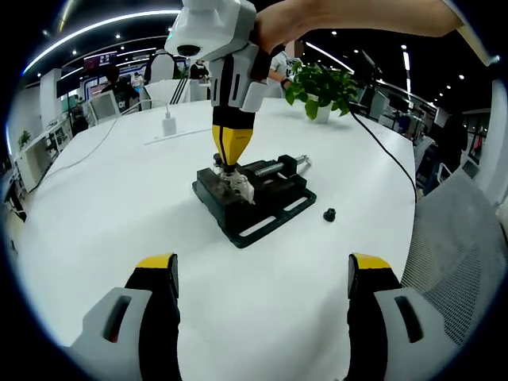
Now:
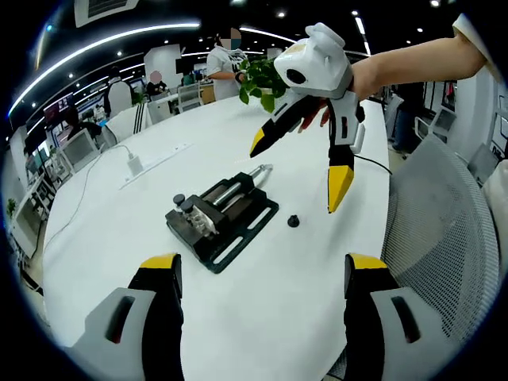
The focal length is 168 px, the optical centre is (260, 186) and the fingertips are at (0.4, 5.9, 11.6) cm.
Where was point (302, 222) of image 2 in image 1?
[337, 219]
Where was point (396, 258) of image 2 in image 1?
[416, 277]
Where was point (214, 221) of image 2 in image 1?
[255, 189]
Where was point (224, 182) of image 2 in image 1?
[263, 162]
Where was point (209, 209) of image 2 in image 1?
[250, 177]
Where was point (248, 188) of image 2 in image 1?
[289, 173]
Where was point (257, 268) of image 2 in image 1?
[287, 252]
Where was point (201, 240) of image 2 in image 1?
[235, 204]
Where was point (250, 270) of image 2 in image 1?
[279, 252]
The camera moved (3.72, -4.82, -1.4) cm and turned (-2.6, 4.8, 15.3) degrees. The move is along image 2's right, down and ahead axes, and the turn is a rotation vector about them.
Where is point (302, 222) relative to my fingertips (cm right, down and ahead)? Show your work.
Match in image 1: (337, 219)
Lens distortion: small
With the camera's turn undone = (337, 219) rotated by (2.6, -4.8, -15.3) degrees = (325, 191)
Shift in y = 191 - 222 = -31 px
Pixels from centre = 191 - 186 = 5 px
Depth = (focal length × move down - pixels from centre × move ahead) / shift = (168 × (-4.82) - 5 × (-1.4)) / (-31) = (-809.76 - (-7)) / (-31) = -802.76 / (-31) = 25.9 cm
Right of the camera ≈ 6.8 cm
Down from the camera ≈ 5.9 cm
From the fingertips = (right, down, depth) - fingertips = (6.8, 5.9, 25.9) - (0.4, 5.9, 11.6) = (6.4, 0.0, 14.3) cm
Between the fingers? no
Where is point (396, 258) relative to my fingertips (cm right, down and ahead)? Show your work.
Match in image 1: (416, 277)
Lens distortion: too large to triangulate
Depth by eye ≈ 17.5 cm
Right of the camera ≈ 20.8 cm
Down from the camera ≈ 11.0 cm
From the fingertips = (right, down, depth) - fingertips = (20.8, 11.0, 17.5) - (0.4, 5.9, 11.6) = (20.4, 5.1, 5.9) cm
Between the fingers? no
